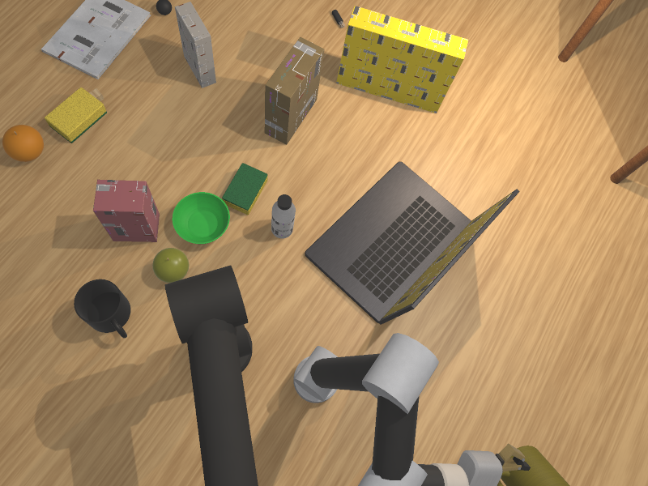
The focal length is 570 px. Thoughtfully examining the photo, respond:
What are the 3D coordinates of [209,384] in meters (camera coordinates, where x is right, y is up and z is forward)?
(-0.163, -0.201, 0.805)

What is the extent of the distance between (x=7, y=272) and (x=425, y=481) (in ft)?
3.13

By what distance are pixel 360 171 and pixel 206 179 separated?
368 millimetres

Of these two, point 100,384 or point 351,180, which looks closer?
point 100,384

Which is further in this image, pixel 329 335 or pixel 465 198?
pixel 465 198

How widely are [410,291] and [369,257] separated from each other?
0.13m

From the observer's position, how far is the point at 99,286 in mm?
1159

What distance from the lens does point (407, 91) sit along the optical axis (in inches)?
55.63

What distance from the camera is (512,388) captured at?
1225 millimetres

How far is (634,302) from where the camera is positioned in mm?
1329

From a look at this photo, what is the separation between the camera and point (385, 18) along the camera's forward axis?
4.207 feet

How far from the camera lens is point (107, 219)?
3.729ft

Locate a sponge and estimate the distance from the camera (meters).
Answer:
(75, 115), 1.312 meters

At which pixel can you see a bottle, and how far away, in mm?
(283, 217), 1192 mm

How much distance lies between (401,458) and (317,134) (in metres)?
0.87

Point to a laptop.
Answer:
[397, 243]

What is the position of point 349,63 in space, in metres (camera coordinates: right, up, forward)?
(0.062, 0.437, 1.380)

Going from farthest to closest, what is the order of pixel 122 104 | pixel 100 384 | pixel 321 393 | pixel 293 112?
pixel 122 104, pixel 293 112, pixel 100 384, pixel 321 393

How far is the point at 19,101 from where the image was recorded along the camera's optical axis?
1.35 m

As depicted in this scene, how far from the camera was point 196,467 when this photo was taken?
3.624ft

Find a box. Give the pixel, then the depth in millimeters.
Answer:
(292, 90), 1212 millimeters
